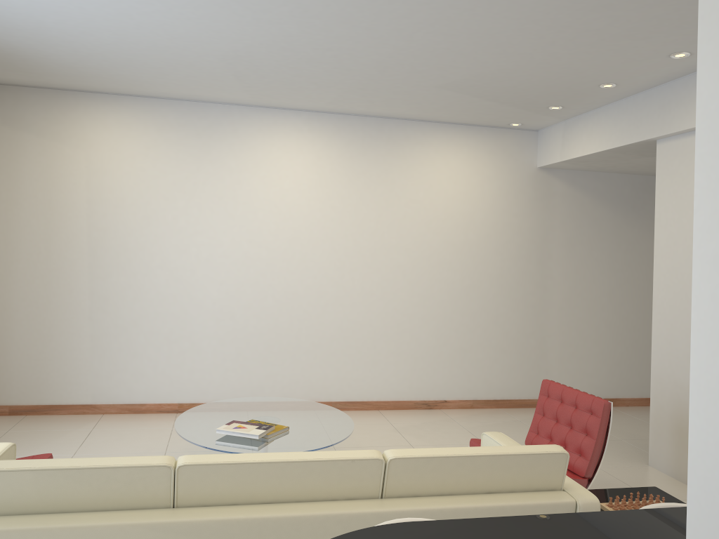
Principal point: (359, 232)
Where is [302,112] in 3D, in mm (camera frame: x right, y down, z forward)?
(-603, -1283, 6635)

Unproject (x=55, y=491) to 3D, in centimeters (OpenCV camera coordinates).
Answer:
(-106, 90, 216)

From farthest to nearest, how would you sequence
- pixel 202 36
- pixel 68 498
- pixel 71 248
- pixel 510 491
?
pixel 71 248, pixel 202 36, pixel 510 491, pixel 68 498

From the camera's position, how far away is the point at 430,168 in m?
6.92

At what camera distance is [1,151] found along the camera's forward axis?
6005 millimetres

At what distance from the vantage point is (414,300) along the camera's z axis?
6847 millimetres

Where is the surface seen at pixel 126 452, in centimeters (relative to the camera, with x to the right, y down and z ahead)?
(-189, 178, 505)

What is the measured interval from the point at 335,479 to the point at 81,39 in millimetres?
3818

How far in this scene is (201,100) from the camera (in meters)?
6.40

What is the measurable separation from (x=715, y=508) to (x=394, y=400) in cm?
659

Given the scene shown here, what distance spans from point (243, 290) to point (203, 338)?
0.63 metres

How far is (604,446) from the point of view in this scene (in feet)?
13.0

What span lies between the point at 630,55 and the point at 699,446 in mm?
4634

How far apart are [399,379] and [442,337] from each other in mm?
665

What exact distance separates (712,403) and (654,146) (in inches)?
229

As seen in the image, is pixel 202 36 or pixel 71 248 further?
pixel 71 248

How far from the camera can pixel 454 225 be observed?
697cm

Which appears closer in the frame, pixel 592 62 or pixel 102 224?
pixel 592 62

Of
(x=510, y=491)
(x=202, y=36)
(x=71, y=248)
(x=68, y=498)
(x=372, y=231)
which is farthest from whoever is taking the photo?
(x=372, y=231)

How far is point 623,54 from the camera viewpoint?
14.6ft

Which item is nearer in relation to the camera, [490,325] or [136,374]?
[136,374]

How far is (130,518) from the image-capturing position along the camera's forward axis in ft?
7.12

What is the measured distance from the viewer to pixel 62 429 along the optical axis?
18.3 ft
